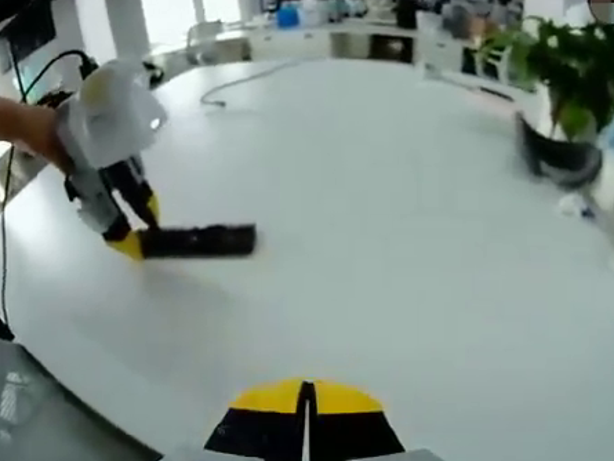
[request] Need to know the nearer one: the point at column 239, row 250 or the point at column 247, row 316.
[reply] I'd say the point at column 247, row 316.
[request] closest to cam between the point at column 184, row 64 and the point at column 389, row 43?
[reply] The point at column 184, row 64 is closest.
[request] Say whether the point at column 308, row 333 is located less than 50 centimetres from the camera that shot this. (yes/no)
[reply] Yes.
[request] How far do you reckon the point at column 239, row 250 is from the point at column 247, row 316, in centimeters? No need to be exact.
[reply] Just about 7 centimetres.
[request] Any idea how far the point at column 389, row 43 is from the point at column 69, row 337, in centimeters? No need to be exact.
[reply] About 508 centimetres apart.
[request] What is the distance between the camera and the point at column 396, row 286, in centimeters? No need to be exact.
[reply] 24 centimetres from the camera.
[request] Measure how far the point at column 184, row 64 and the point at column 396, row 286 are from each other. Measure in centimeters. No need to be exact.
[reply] They're about 338 centimetres apart.
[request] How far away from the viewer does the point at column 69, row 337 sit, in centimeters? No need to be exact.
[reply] I'd say 21 centimetres.
